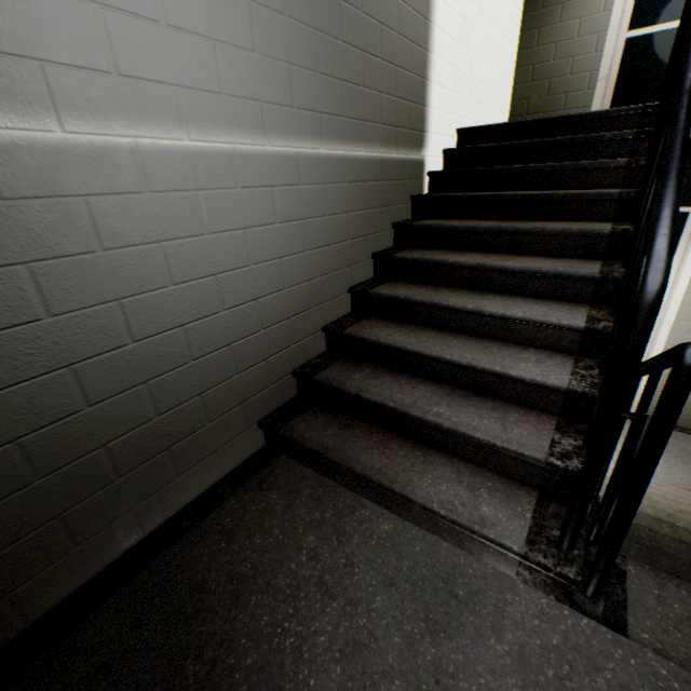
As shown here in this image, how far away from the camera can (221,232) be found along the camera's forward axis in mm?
1477

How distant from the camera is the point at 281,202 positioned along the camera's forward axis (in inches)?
67.1

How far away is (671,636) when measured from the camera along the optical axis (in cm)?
109

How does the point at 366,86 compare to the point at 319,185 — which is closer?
the point at 319,185

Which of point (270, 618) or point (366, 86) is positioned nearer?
point (270, 618)

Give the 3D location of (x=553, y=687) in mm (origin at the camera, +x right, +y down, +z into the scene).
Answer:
(599, 985, 996)

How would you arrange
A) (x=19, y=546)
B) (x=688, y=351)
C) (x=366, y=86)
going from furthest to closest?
1. (x=366, y=86)
2. (x=19, y=546)
3. (x=688, y=351)

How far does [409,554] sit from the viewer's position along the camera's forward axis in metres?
1.37

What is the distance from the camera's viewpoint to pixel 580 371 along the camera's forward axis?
1.55 meters

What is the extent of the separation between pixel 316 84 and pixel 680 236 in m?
4.64

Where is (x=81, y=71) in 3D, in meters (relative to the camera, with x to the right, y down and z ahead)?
(-0.76, -0.79, 1.00)

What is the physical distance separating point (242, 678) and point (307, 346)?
1465 mm

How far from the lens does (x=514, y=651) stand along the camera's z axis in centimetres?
107

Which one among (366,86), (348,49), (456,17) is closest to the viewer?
(348,49)

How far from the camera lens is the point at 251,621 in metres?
1.18

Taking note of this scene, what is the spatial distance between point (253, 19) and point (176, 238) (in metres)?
0.94

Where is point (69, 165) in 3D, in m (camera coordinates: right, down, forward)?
(-0.82, -0.53, 1.02)

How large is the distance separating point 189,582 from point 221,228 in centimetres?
141

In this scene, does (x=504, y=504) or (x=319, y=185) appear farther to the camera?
(x=319, y=185)

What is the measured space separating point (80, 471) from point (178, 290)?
28.9 inches

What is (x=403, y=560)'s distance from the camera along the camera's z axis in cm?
135

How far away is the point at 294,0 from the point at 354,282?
1.41 m

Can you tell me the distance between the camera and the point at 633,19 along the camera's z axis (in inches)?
143
